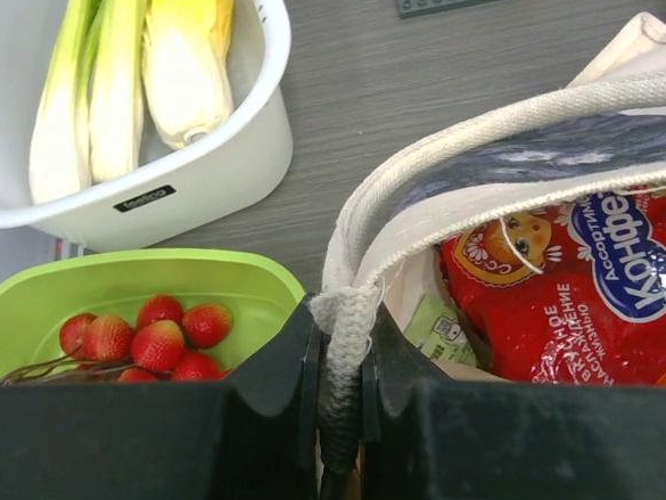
Query: yellow vegetable visible?
Result: yes
Query: Camera distance of the surface at <572, 37>? [centimeters]
Result: Close to 46.9 cm.
Query: What's the as-the-crow-flies distance from the surface at <208, 82> to the surface at <394, 55>? [centimeters]
Result: 18.8 cm or so.
